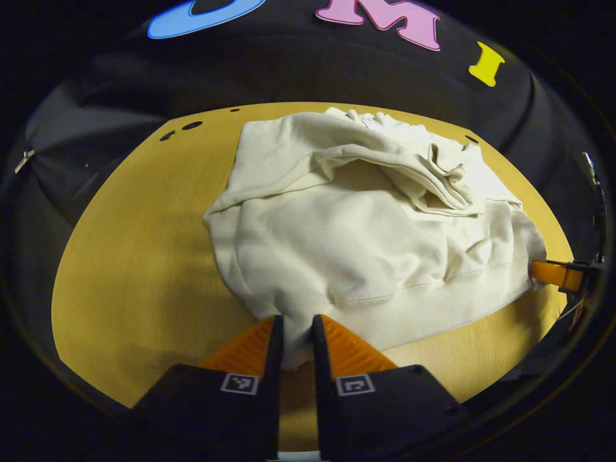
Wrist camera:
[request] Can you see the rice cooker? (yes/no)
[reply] No.
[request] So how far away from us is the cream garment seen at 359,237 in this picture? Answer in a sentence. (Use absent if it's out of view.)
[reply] Along the camera's viewing axis, the cream garment seen at 359,237 is 6.3 inches out.
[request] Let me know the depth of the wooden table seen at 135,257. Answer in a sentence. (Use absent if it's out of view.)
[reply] The depth of the wooden table seen at 135,257 is 6.4 inches.
